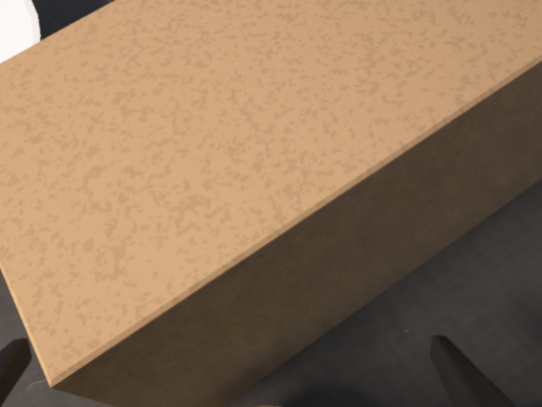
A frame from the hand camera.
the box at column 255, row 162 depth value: 4 in.
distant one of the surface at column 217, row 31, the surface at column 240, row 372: The surface at column 240, row 372.
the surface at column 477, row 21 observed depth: 4 in.
